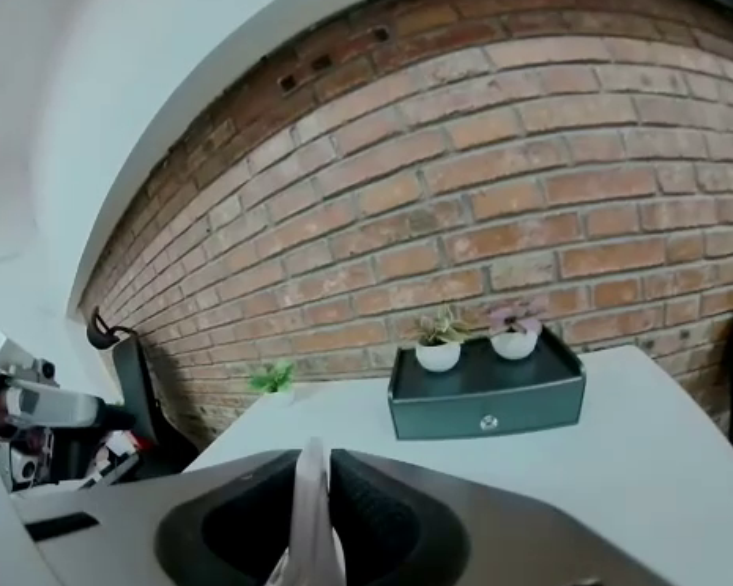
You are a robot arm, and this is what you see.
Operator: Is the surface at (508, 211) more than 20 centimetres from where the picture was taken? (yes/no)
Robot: yes
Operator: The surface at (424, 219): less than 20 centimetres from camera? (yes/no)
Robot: no
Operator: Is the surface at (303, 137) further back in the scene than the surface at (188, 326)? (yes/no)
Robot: no
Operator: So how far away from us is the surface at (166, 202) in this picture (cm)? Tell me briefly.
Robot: That's 56.8 centimetres.
